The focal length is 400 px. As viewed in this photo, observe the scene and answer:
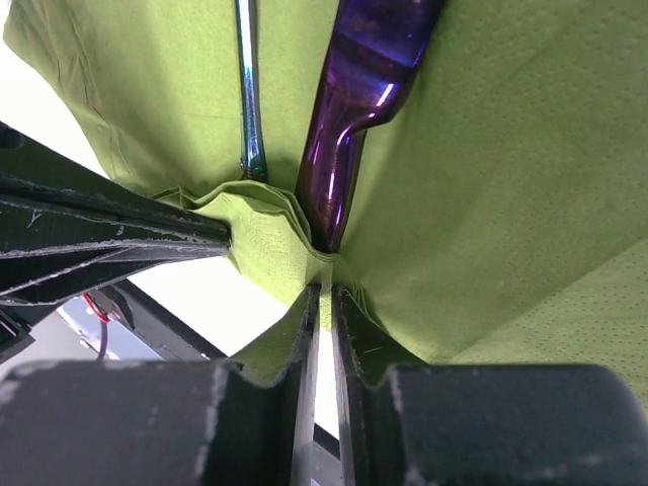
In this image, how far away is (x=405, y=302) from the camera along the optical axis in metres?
0.128

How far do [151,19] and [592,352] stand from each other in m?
0.148

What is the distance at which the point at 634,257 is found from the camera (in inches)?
2.99

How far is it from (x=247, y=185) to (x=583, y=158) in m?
0.091

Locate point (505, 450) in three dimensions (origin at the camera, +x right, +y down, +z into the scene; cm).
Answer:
(1.4, 1.6, 3.0)

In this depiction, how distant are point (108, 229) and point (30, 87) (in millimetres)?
123

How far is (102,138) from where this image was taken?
17.7cm

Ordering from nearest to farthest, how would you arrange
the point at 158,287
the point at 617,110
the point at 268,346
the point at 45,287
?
the point at 617,110 → the point at 268,346 → the point at 45,287 → the point at 158,287

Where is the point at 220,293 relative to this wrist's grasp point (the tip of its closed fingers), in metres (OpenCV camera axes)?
(-0.060, 0.010, 0.074)

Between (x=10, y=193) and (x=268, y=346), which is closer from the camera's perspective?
(x=268, y=346)

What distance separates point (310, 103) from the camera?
3.86 inches

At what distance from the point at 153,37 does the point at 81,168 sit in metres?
0.047

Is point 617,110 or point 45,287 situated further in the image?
point 45,287

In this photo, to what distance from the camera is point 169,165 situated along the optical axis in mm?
159

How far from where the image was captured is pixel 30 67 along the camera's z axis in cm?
17.3

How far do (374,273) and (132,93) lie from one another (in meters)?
0.108

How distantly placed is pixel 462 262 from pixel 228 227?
94mm

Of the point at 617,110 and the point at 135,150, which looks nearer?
the point at 617,110

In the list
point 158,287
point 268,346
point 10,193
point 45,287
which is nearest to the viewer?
point 268,346

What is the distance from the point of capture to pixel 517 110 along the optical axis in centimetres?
7.2

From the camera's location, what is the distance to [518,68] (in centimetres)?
6.7

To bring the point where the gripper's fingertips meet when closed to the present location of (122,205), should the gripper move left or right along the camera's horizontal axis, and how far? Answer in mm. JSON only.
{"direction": "left", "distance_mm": 68}

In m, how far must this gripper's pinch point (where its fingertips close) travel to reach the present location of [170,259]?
0.066

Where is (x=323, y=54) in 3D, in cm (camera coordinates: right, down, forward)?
(-0.1, -4.2, 8.7)

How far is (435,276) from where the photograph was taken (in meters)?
0.112

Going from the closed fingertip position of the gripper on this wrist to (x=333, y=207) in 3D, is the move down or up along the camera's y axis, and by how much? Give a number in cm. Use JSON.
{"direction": "up", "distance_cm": 2.8}

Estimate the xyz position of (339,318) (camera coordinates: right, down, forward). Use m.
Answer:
(0.003, 0.021, 0.114)
